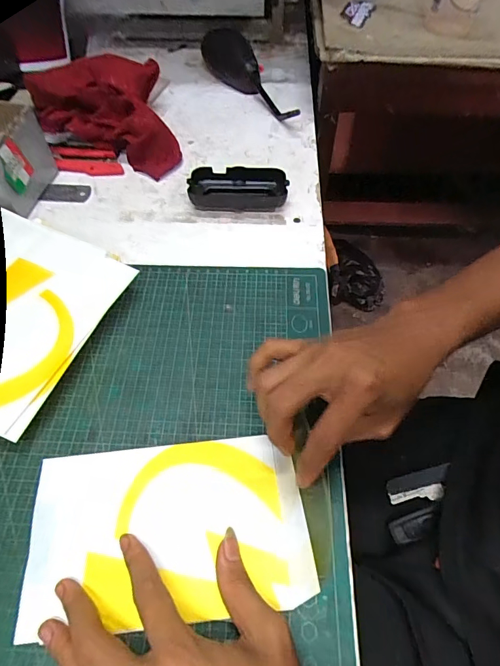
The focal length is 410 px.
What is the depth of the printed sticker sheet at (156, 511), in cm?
29.1
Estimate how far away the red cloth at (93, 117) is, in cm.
52.5
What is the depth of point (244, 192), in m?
0.466
